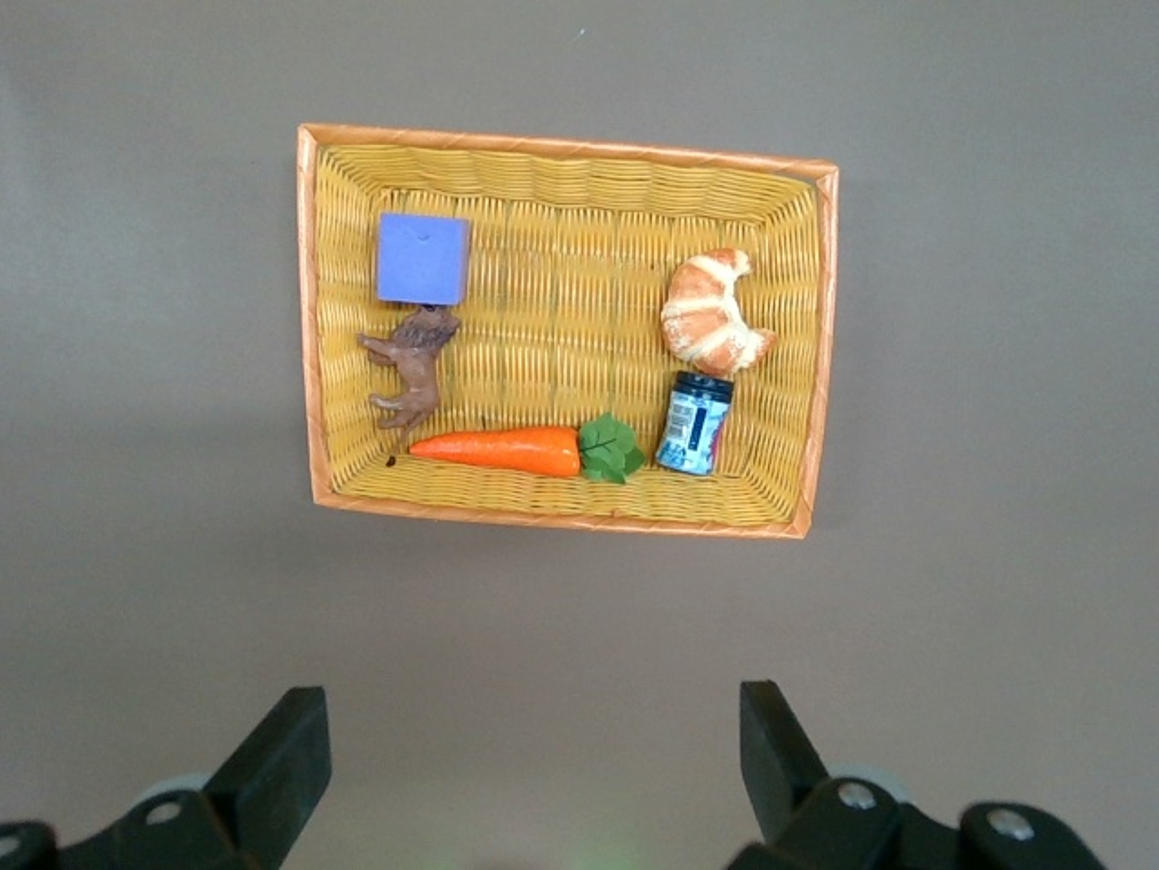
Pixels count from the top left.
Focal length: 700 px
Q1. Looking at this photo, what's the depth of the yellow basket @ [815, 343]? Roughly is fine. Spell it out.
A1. fifty-three centimetres

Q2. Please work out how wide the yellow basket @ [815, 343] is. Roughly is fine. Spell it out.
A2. twenty-eight centimetres

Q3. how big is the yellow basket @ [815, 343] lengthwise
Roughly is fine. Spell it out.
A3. thirty-nine centimetres

